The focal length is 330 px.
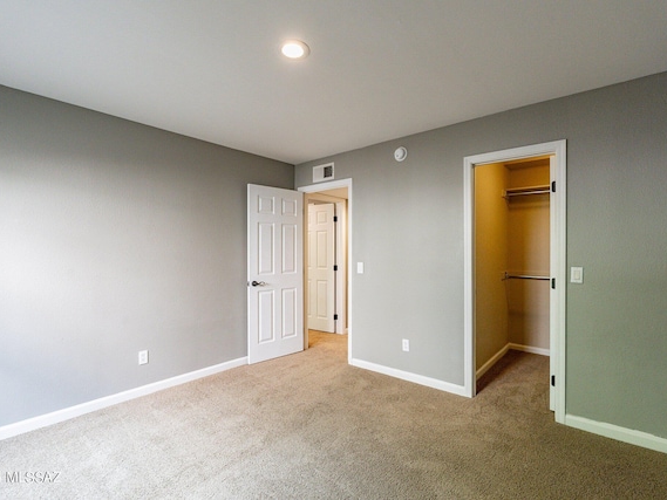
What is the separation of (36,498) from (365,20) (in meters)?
3.04

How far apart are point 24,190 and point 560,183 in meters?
3.94

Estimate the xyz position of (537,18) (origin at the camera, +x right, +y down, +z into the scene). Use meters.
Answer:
(1.01, -1.15, 1.62)

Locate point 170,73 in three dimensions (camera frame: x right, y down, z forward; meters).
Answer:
(-1.06, -1.15, 2.13)

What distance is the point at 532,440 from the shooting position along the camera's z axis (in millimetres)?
2224

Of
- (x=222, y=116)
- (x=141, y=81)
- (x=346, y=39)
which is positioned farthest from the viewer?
(x=222, y=116)

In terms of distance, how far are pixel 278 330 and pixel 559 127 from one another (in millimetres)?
3452

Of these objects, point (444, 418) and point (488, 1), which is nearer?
point (488, 1)

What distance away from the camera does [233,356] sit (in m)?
3.71

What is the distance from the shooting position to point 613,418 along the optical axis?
226 centimetres

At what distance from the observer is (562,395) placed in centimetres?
243

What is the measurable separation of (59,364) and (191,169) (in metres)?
2.02

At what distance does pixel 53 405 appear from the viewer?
2.52 metres

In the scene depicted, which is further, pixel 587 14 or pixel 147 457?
pixel 147 457

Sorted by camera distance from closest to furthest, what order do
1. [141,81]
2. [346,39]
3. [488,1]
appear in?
1. [488,1]
2. [346,39]
3. [141,81]

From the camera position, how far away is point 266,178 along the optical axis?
4.06 meters

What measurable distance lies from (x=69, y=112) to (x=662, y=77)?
422 cm

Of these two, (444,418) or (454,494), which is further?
(444,418)

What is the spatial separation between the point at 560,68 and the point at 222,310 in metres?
3.57

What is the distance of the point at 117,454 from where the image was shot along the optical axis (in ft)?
6.95

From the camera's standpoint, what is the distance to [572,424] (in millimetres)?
2393

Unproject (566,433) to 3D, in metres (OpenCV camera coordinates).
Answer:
(1.65, 1.30, 2.31)

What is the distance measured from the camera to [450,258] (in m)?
3.03
